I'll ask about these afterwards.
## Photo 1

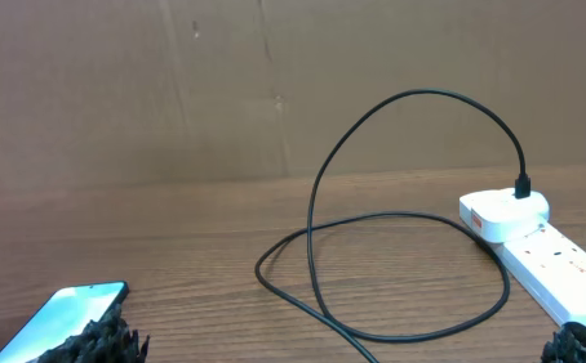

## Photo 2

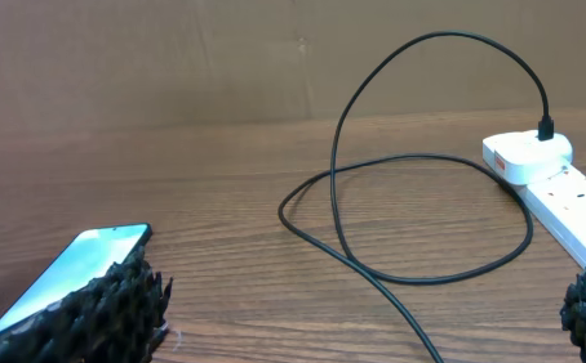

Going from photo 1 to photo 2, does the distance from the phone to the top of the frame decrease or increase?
decrease

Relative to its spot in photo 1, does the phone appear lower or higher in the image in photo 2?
higher

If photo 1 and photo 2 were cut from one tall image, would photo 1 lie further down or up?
up

